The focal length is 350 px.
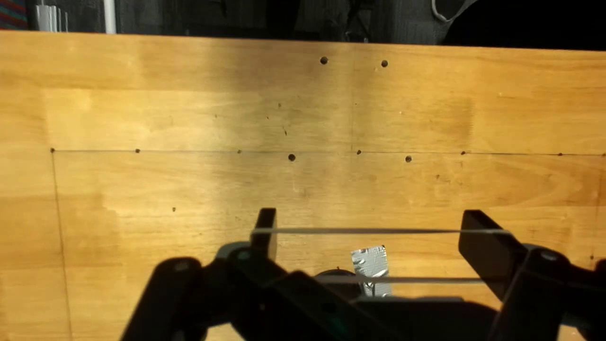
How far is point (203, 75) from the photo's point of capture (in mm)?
431

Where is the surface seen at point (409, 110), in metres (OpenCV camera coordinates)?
(0.139, -0.082, 0.459)

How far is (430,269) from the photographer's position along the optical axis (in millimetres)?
494

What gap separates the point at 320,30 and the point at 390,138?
0.849m

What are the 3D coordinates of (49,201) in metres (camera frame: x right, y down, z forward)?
(-0.322, 0.036, 0.439)

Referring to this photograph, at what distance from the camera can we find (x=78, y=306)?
1.516 ft

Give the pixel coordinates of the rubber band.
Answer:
[360, 230]

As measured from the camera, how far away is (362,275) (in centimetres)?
48.6

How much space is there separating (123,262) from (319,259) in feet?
0.852

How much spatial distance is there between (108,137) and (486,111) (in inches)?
19.40

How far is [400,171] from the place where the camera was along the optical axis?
47.0 centimetres

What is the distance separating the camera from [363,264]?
484 millimetres

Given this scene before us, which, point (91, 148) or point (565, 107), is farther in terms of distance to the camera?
point (565, 107)

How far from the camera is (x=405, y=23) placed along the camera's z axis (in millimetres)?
1191

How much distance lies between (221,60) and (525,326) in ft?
1.385

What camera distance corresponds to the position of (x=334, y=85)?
0.446 metres

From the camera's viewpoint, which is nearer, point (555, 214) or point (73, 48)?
point (73, 48)

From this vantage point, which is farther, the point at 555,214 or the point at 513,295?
the point at 555,214
